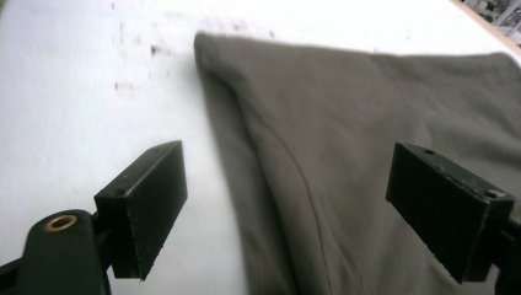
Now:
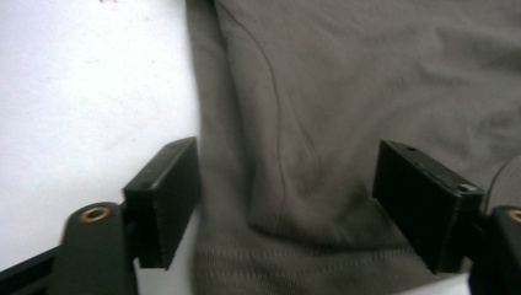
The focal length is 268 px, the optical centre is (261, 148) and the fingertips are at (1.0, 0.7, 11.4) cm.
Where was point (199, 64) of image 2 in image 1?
[230, 166]
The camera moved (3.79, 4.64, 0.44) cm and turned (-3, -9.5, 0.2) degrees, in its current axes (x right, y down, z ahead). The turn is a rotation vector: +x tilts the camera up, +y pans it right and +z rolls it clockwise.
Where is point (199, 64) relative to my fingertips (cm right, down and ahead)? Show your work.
In image 1: (230, 166)
Lens distortion: small
With the camera's turn undone = (230, 166) rotated by (3, 9.5, -0.2) degrees = (275, 152)
Disparity in y = 152 - 64 = 88 px
Pixels from centre = 152 - 148 = 4 px
Depth = (focal length * move down - pixels from centre * move ahead) / disparity = (268 * 4.64 - 4 * 0.44) / 88 = (1243.52 - 1.76) / 88 = 1241.76 / 88 = 14.1 cm
Right of the camera = (x - centre x) * depth / focal length = (199 - 261) * 14.1 / 268 = -3.3 cm
Down from the camera = (y - centre y) * depth / focal length = (64 - 148) * 14.1 / 268 = -4.4 cm
From the fingertips = (right, down, depth) - fingertips = (-3.3, -4.4, 14.1) - (1.0, 0.7, 11.4) = (-4.3, -5.1, 2.7) cm
Between the fingers? no
